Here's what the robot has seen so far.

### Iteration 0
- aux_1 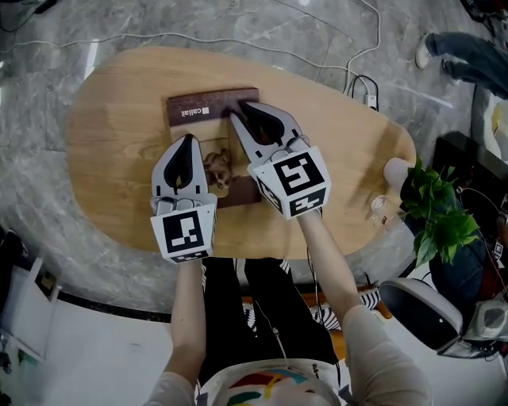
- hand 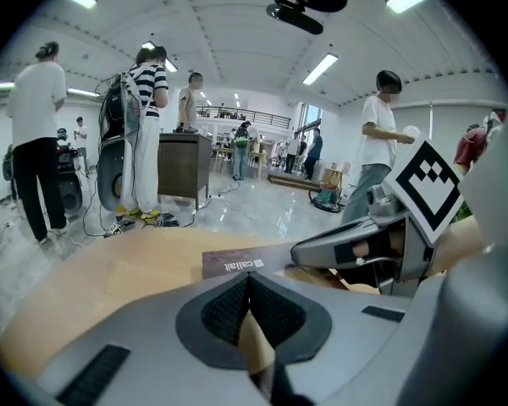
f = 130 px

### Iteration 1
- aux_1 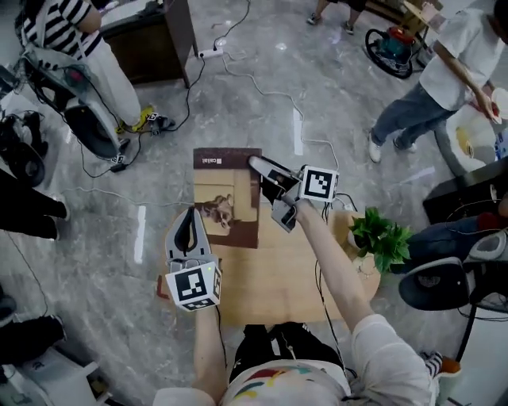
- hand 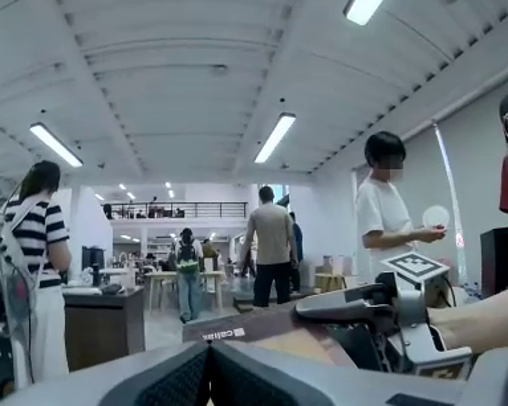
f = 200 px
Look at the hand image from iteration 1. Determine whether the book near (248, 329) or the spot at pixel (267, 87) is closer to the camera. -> The book near (248, 329)
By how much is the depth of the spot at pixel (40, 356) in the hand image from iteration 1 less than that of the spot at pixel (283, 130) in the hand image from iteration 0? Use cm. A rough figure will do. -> 446 cm
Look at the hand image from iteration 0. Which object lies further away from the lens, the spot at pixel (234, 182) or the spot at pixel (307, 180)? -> The spot at pixel (307, 180)
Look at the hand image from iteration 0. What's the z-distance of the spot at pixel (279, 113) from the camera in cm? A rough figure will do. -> ~455 cm
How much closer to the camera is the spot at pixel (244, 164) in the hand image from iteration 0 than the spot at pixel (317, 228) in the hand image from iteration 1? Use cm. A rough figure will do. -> 139 cm
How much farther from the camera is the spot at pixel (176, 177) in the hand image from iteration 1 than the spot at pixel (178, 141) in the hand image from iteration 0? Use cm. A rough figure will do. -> 290 cm
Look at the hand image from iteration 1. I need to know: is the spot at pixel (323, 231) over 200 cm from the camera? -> Yes
